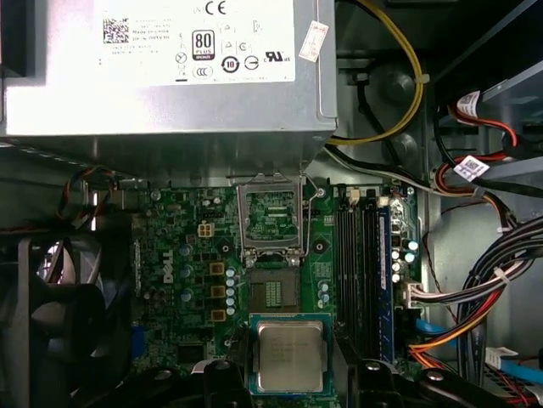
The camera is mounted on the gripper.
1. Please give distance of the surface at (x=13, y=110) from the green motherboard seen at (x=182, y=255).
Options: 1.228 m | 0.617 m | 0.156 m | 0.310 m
0.156 m
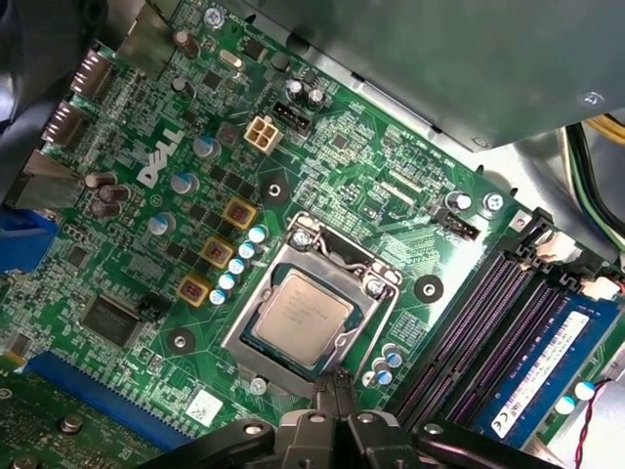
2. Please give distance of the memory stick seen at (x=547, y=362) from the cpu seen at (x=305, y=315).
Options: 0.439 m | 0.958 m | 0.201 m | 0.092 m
0.092 m
